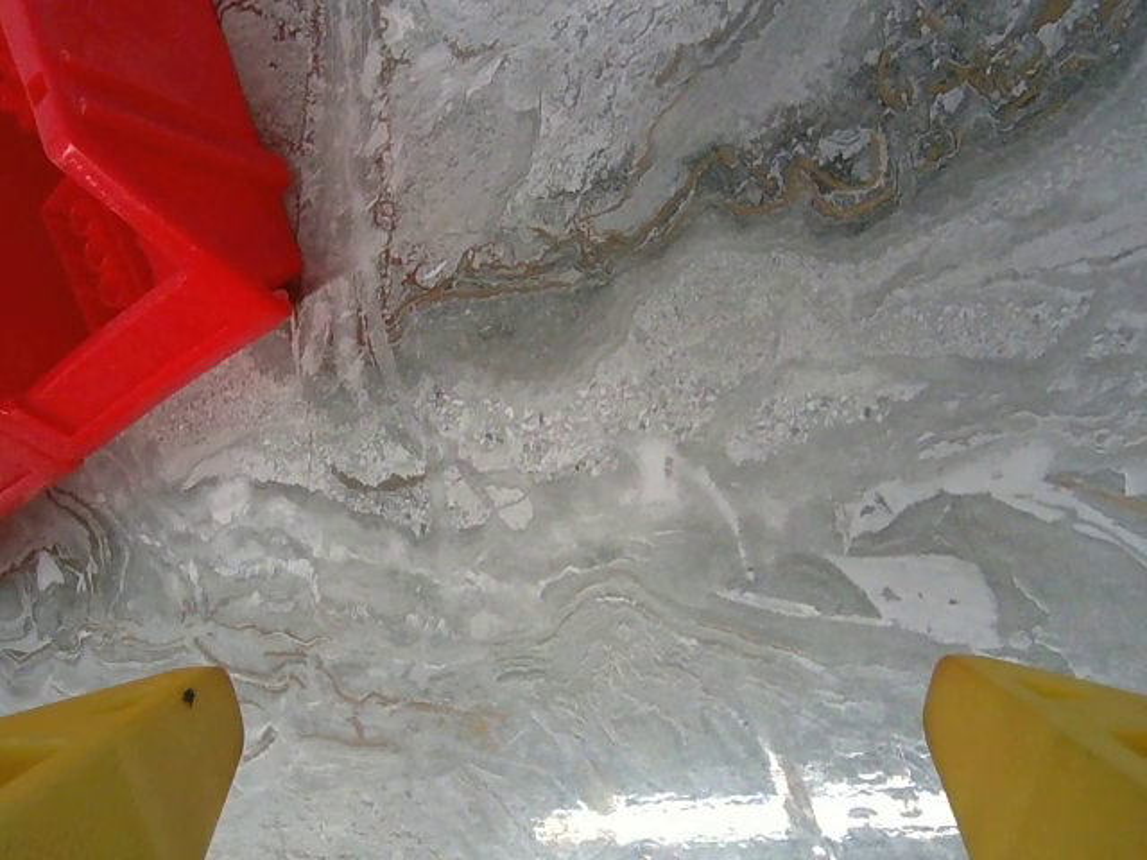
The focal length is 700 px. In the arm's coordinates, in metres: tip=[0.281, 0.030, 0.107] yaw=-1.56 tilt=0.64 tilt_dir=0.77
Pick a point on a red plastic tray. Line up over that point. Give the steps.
Red plastic tray: pixel (169, 228)
Where the gripper would land: (751, 572)
Gap right in the image ≈ -0.137 m
Gap up in the image ≈ 0.092 m
Image right, in the arm's axes = (cos(yaw), sin(yaw)) = (cos(-1.56), sin(-1.56)) = (0.011, -1.000)
Image up, in the arm's axes = (-sin(yaw), cos(yaw)) = (1.000, 0.011)
Move = gap right * image right + gap up * image up = -0.137 * (0.011, -1.000) + 0.092 * (1.000, 0.011) = (0.090, 0.138) m
Target = tip + move = (0.281, 0.030) + (0.090, 0.138) = (0.371, 0.168) m
Length of the move = sqrt(0.090^2 + 0.138^2) = 0.165 m
Lined up before the move (within 0.02 m)? 0.165 >= 0.02, so no
